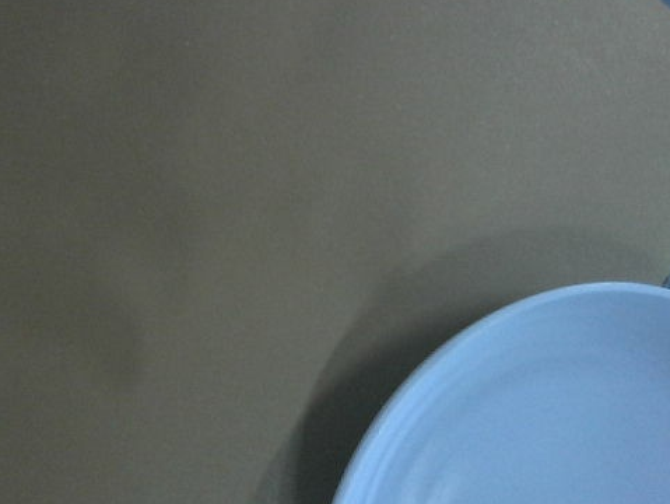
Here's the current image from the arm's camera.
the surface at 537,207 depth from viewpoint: 24 cm
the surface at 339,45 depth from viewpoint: 22 cm
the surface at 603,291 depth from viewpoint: 22 cm
